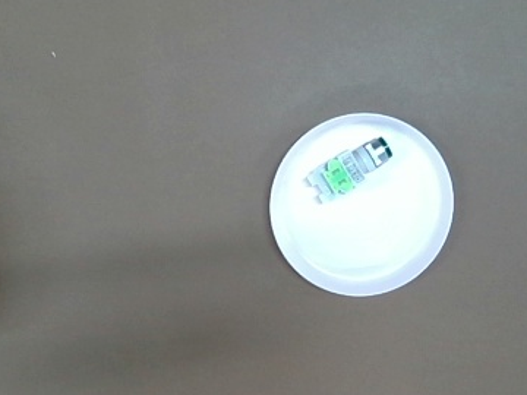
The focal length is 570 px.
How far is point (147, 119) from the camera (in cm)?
57.9
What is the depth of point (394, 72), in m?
0.56
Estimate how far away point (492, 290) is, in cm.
60.2
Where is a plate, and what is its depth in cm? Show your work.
Location: (360, 243)
Edges: (278, 246), (443, 164)
Span in the image = sqrt((443 - 278)^2 + (246 - 164)^2) = 184 px
True span: about 18.5 cm
Distance = focal length * true span / span in the image = 570 * 18.5 / 184 = 57.3 cm
